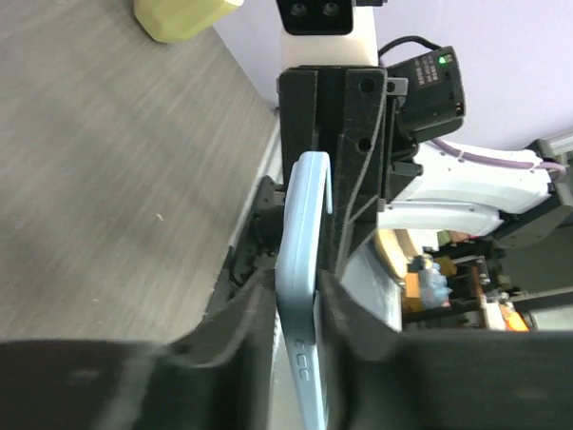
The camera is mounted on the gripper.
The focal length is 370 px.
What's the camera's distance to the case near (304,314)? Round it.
0.12 m.
